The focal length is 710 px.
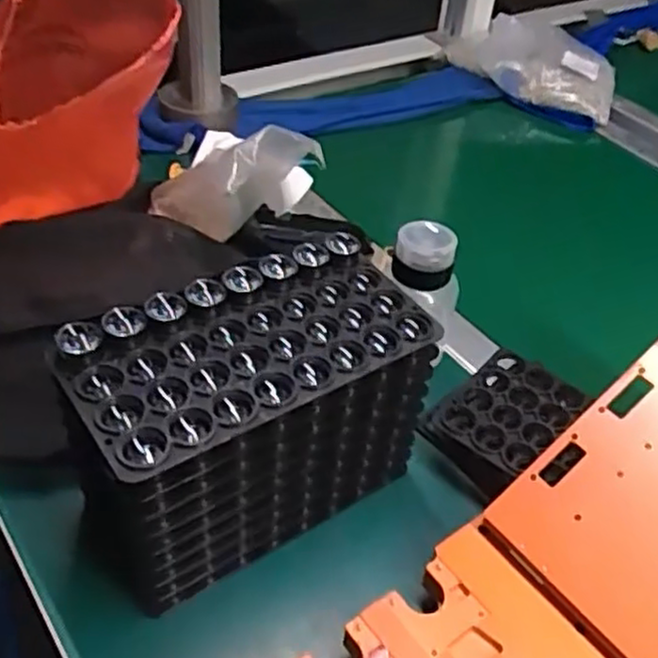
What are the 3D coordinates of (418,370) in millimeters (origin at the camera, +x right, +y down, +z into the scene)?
(53, 25, 422)

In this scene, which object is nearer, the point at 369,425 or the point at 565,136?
the point at 369,425

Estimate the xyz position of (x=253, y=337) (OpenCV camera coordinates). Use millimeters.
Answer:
(-41, 5, 392)

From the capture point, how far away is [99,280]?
21.73 inches

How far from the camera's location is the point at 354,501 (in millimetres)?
475

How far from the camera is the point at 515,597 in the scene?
0.40 meters

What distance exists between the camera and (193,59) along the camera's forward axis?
0.77 metres

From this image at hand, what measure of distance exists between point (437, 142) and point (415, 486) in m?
0.56

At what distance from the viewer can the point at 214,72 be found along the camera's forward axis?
80.8 centimetres

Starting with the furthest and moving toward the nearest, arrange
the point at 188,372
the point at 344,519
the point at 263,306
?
the point at 344,519, the point at 263,306, the point at 188,372

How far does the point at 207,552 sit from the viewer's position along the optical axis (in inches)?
15.97

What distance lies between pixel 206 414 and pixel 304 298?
0.329 feet

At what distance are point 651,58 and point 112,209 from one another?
0.98m

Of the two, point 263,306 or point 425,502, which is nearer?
point 263,306

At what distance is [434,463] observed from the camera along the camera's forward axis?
0.52 m

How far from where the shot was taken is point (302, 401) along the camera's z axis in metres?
0.36

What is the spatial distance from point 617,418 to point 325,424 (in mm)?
180

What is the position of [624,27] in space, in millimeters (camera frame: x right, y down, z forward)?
(487, -495, 1168)

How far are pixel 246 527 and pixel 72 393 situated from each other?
0.13m

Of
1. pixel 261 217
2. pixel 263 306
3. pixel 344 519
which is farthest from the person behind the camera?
pixel 261 217

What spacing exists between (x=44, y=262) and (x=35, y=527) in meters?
0.21

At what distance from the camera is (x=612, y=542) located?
392mm

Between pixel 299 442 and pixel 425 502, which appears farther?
pixel 425 502
